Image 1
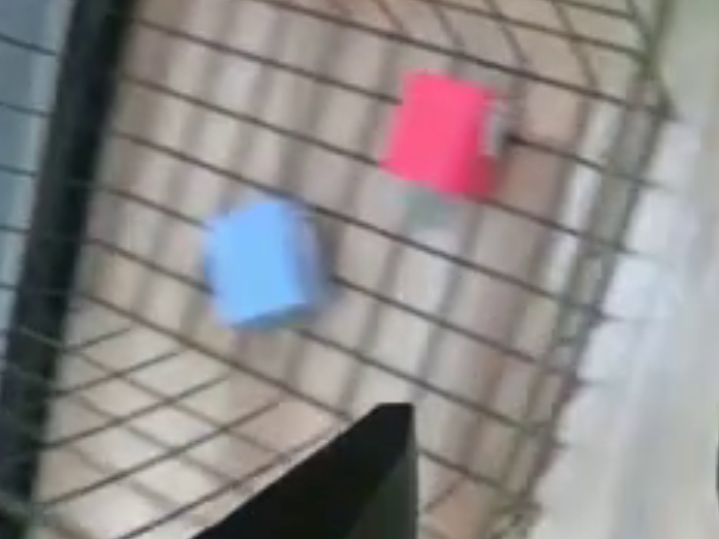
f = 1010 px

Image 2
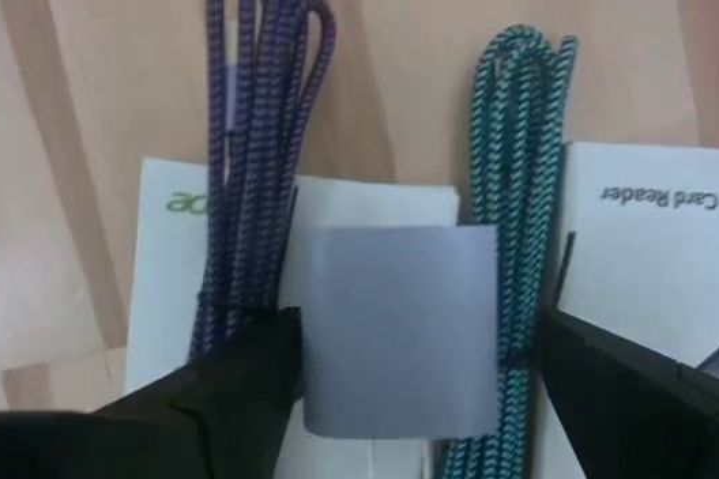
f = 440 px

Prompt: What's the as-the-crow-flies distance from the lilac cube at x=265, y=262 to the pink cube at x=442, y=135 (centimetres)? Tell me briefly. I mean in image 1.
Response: Just about 8.9 centimeters.

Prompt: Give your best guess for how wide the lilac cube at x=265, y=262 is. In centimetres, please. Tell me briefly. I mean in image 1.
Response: 4.6 centimeters wide.

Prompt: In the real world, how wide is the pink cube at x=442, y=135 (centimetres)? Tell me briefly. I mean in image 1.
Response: Just about 3.8 centimeters.

